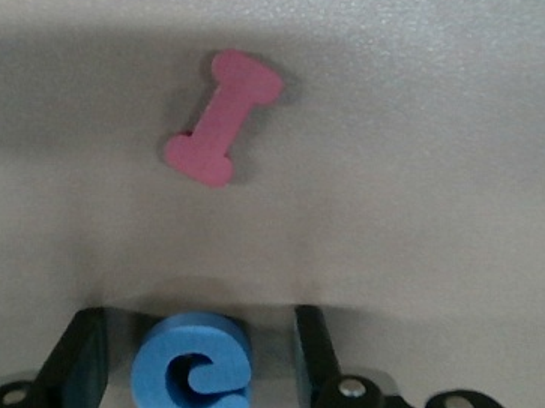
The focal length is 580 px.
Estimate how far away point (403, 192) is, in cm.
14.7
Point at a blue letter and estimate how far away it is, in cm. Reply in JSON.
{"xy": [194, 375], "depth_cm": 14.7}
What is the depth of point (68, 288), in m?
0.150
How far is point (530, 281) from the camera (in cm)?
15.1
